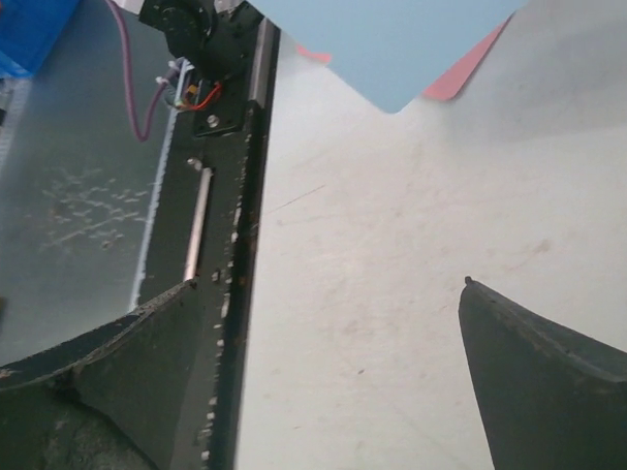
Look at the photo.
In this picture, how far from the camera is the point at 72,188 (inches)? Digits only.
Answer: 24.6
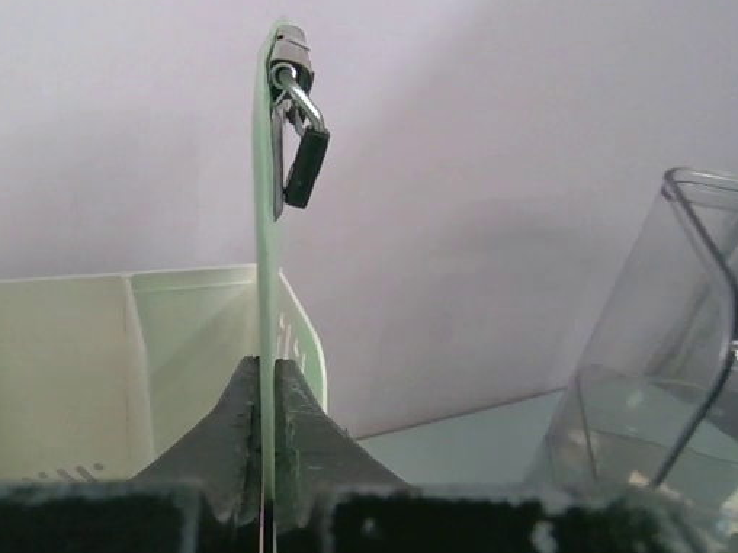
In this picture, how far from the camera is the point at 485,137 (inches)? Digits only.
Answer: 20.0
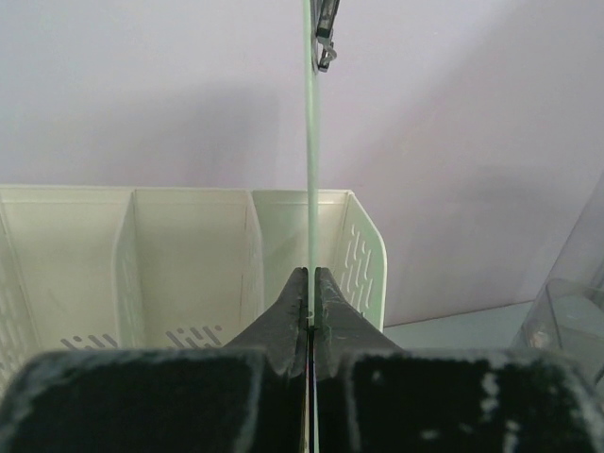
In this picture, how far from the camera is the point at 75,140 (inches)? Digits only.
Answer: 13.2
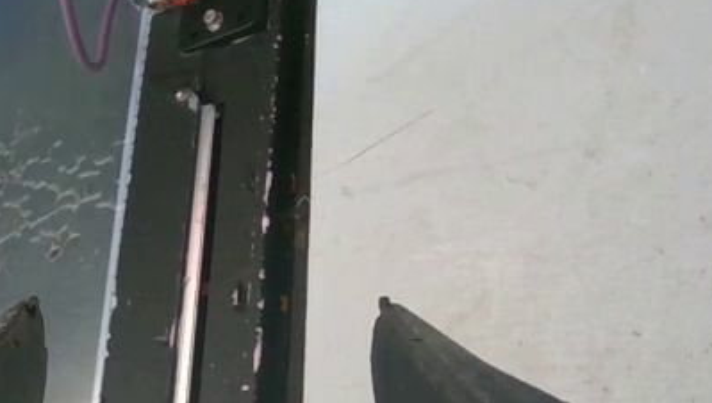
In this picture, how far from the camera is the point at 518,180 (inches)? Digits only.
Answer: 15.0
